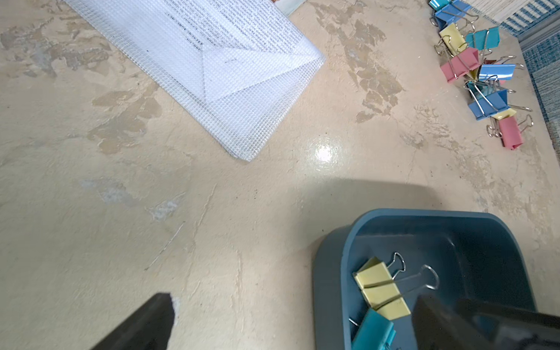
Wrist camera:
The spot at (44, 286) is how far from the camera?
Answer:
About 17.4 cm
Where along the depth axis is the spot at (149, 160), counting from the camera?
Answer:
About 21.2 cm
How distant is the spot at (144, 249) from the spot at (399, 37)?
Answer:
About 43.4 cm
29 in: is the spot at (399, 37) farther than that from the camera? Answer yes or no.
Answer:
No
